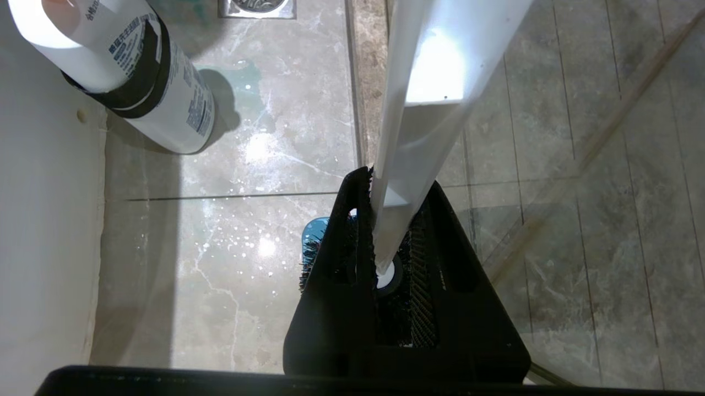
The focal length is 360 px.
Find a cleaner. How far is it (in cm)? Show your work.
Position in the image: (132, 71)
Edge pixels: (85, 93), (160, 19)
Size in the image = √((160 − 85)² + (93 − 19)²) = 105 px
Physical size ≈ 8.3 cm
Depth = focal length × physical size ÷ size in the image = 360 × 8.3 ÷ 105 = 28.5 cm
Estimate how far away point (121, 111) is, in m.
0.290
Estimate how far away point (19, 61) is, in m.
0.310
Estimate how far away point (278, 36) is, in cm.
46.4
